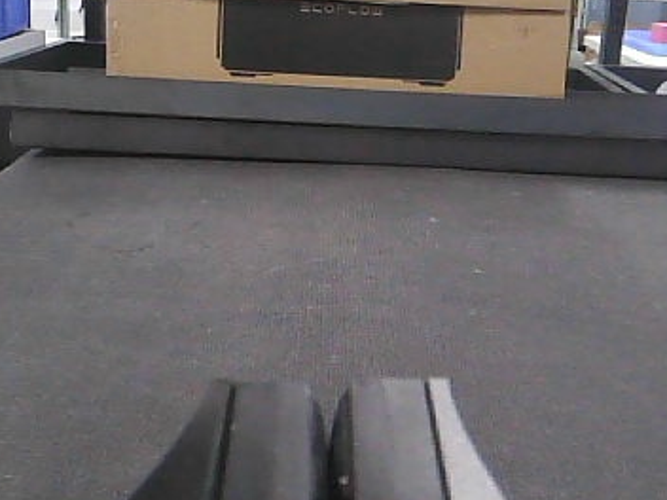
Input: From the camera, how far is pixel 35,91?
Output: Roughly 86.5 cm
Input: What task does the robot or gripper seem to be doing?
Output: It seems to be waiting over or moving along an empty dark surface, with its gripper closed.
Input: Is the spot at 522,273 nearer to the camera than pixel 298,447, or the other way round?
Output: Pixel 298,447
Input: please estimate depth for pixel 315,294
Output: Roughly 60.9 cm
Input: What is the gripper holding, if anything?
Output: Nothing
Input: What's the distance between the spot at 522,273 and pixel 664,290?
Output: Roughly 9.4 cm
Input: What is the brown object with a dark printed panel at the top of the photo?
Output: A cardboard box
